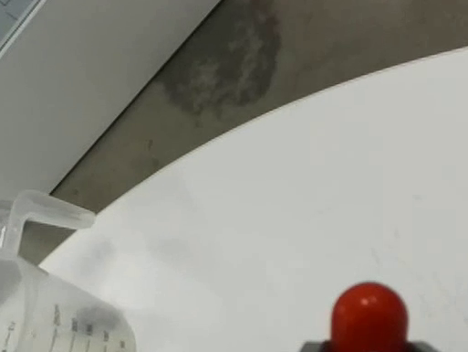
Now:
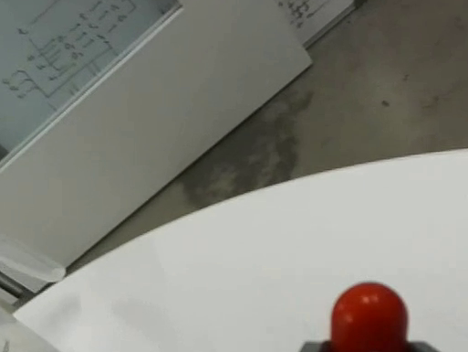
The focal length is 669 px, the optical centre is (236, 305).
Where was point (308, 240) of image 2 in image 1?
[356, 158]
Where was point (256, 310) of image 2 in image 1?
[309, 239]
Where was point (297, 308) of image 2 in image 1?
[355, 234]
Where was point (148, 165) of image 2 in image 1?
[123, 66]
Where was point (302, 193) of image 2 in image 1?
[341, 104]
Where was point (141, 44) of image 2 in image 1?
out of view
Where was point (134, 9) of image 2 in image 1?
out of view
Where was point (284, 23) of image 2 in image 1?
out of view
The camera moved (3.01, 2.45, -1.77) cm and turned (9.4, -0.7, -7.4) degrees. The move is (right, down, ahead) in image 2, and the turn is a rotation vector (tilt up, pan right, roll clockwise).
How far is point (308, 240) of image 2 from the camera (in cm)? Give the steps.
In image 1: (356, 158)
Lens distortion: small
Corrected for the turn = (356, 158) rotated by (-9.4, 0.7, 7.4) degrees = (373, 286)
Shift in x = 373 − 308 = 65 px
Pixels from centre = 373 − 236 = 137 px
Depth = (focal length × move right − pixels from centre × move ahead) ÷ shift = (669 × 3.01 − 137 × (-1.77)) ÷ 65 = (2013.69 − (-242.49)) ÷ 65 = 2256.18 ÷ 65 = 34.7 cm
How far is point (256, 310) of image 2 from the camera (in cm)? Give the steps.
In image 1: (309, 239)
Lens distortion: small
Corrected for the turn = (309, 239) rotated by (-9.4, 0.7, 7.4) degrees = (318, 359)
Shift in x = 318 − 256 = 62 px
Pixels from centre = 318 − 236 = 82 px
Depth = (focal length × move right − pixels from centre × move ahead) ÷ shift = (669 × 3.01 − 82 × (-1.77)) ÷ 62 = (2013.69 − (-145.14)) ÷ 62 = 2158.83 ÷ 62 = 34.8 cm
